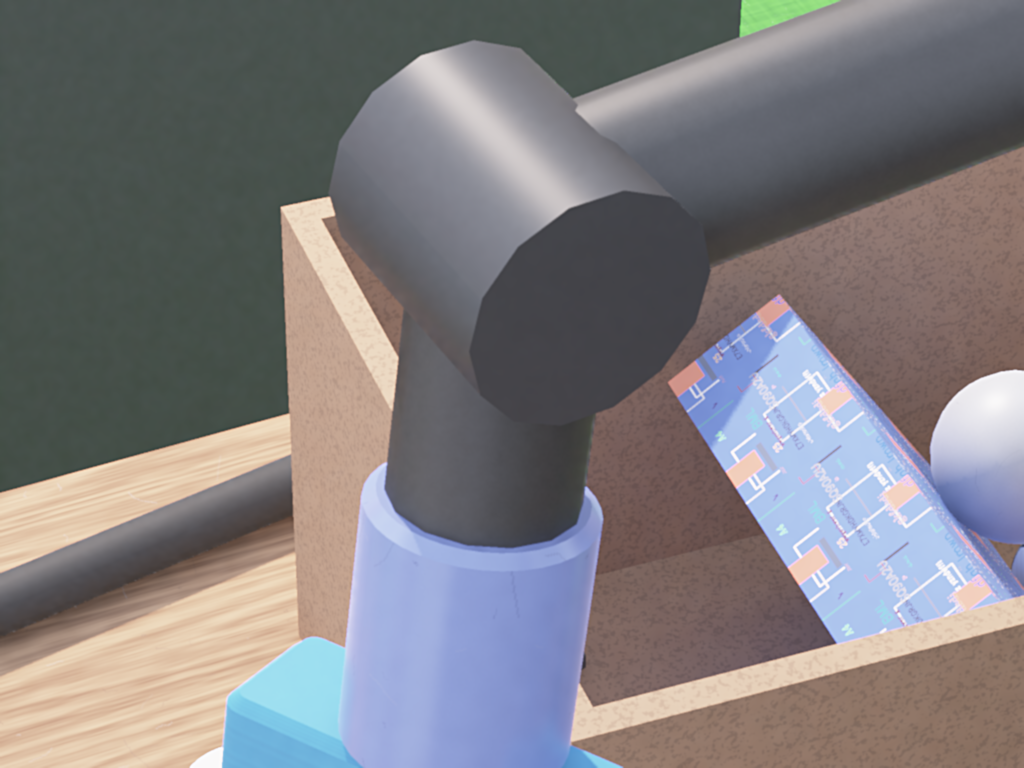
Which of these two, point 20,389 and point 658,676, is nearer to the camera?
point 658,676

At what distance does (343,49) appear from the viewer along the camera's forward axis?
1873 mm

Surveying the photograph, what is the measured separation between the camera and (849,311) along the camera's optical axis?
4.579 feet

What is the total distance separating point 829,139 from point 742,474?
52.7cm

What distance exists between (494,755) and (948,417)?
525mm

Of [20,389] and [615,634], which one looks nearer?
[615,634]

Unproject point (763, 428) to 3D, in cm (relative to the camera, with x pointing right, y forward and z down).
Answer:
(9.6, 129.1, 1.7)

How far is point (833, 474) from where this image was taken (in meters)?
1.260

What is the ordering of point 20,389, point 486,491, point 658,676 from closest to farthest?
point 486,491 < point 658,676 < point 20,389

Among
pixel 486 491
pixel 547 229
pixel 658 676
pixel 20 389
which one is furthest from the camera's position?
pixel 20 389

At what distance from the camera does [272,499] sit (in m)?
1.447

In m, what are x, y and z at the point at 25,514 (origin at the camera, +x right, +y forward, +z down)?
(-0.211, 1.468, 0.057)

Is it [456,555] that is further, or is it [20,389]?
[20,389]

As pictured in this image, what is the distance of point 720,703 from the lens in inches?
42.10

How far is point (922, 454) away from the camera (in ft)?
4.802

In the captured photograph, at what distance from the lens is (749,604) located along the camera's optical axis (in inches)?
56.03

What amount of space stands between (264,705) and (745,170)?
18.9cm

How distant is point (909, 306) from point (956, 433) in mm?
130

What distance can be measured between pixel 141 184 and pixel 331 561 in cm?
59.2

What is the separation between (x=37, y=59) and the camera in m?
1.792

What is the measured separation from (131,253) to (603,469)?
0.566 metres

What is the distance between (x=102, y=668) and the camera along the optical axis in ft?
4.573

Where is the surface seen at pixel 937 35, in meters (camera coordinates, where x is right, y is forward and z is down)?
(0.097, 0.775, -0.080)
